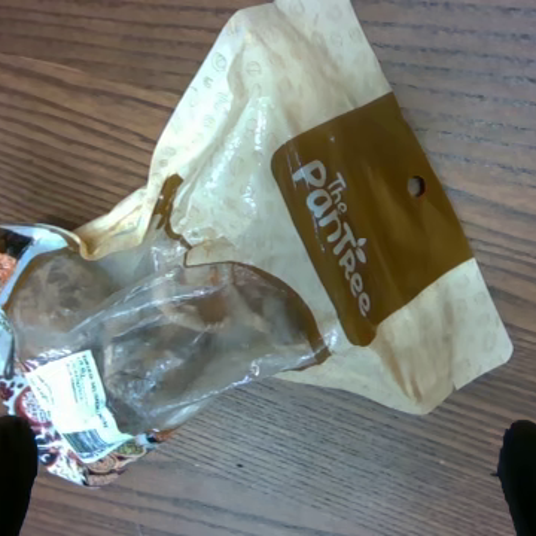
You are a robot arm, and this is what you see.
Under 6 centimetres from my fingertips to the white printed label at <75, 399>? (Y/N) N.
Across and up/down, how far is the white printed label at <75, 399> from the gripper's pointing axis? 8.0 centimetres left, 5.9 centimetres down.
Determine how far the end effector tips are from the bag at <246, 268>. 8.3 centimetres.
